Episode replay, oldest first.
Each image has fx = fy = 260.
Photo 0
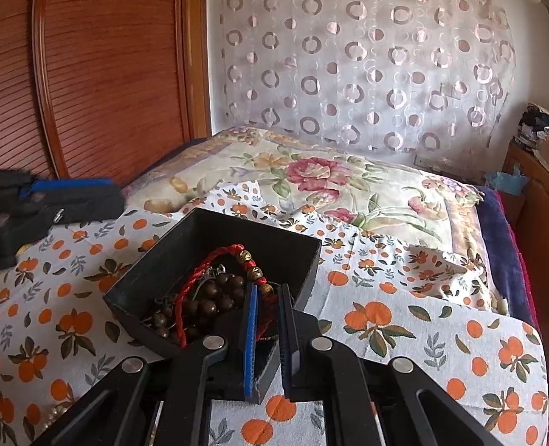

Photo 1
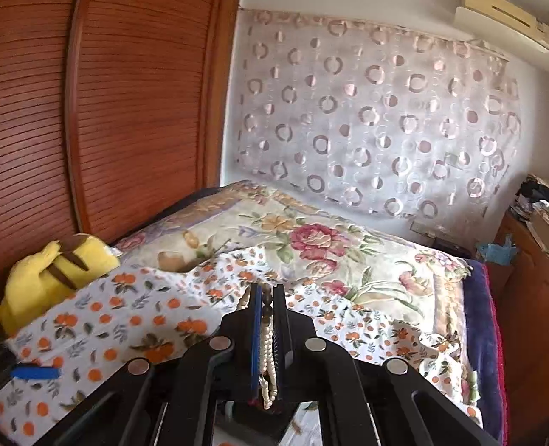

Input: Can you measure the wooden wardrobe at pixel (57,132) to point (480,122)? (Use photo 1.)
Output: ~233.3 centimetres
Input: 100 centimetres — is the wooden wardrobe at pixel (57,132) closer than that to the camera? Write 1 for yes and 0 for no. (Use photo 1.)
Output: 1
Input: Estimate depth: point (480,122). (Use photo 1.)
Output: 133.3 centimetres.
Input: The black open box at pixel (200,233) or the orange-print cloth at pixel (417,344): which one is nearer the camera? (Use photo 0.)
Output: Looks like the orange-print cloth.
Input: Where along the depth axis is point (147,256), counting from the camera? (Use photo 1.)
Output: The camera is 77.4 centimetres from point (147,256).
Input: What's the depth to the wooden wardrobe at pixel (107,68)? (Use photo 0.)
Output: Roughly 69.6 centimetres.
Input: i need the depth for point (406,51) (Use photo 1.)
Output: Its depth is about 139.9 centimetres.
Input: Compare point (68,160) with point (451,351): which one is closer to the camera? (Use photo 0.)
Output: Point (451,351).
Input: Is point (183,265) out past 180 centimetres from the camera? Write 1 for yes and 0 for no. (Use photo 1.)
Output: 0
